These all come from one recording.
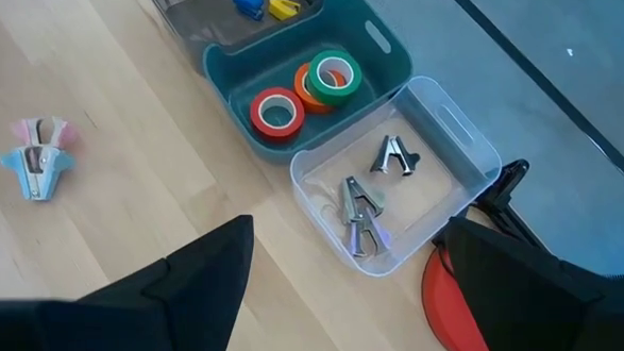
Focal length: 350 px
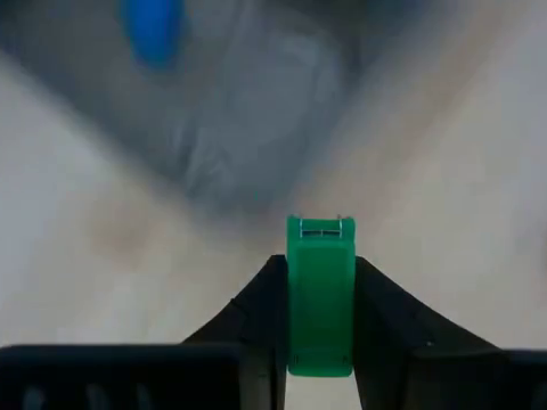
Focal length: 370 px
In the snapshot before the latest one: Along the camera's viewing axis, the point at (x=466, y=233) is 94 mm out.
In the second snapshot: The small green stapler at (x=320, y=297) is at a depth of 86 mm.
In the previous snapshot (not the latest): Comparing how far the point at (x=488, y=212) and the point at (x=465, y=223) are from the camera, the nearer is the point at (x=465, y=223).
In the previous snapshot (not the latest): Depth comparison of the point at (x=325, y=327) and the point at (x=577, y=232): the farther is the point at (x=577, y=232).
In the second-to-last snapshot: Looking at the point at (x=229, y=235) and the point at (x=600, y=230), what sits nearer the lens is the point at (x=229, y=235).
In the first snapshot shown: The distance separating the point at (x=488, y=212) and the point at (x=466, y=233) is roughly 361 mm.
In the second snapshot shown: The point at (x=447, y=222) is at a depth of 211 mm.
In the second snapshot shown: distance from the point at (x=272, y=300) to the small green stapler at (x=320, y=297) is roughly 15 mm
